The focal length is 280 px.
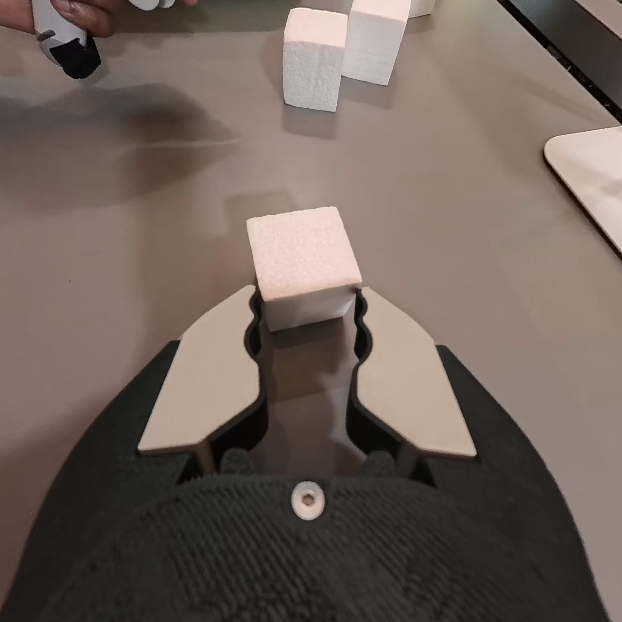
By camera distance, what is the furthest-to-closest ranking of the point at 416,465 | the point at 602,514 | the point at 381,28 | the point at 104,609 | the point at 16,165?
the point at 381,28, the point at 16,165, the point at 602,514, the point at 416,465, the point at 104,609

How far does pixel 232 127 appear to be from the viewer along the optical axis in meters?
0.238

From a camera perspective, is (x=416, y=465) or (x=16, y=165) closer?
(x=416, y=465)

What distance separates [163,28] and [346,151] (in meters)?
0.246

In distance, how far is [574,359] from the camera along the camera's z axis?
18.0 cm

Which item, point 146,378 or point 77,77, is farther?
point 77,77

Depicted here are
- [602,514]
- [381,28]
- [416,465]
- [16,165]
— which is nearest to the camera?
[416,465]

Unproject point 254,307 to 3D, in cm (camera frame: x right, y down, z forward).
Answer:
(-2.3, -0.1, 11.5)

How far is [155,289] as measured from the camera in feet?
0.587

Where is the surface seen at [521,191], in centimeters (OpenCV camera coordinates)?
(17.4, -9.9, 23.2)

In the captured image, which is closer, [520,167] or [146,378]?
[146,378]

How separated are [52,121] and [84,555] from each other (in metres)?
0.318

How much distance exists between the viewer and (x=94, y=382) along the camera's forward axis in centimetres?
15.6

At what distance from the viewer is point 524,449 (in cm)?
6.4

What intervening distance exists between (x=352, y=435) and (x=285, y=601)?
1.67 inches

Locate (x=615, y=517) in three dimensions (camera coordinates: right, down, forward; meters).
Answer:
(0.158, 0.107, 0.149)

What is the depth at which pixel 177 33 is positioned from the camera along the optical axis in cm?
28.4

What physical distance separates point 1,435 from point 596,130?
0.499 metres

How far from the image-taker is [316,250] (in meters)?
0.138

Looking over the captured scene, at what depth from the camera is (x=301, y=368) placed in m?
0.167

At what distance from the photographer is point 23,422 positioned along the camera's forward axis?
146 millimetres

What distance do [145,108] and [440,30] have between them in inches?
13.29

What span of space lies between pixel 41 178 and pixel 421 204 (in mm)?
287
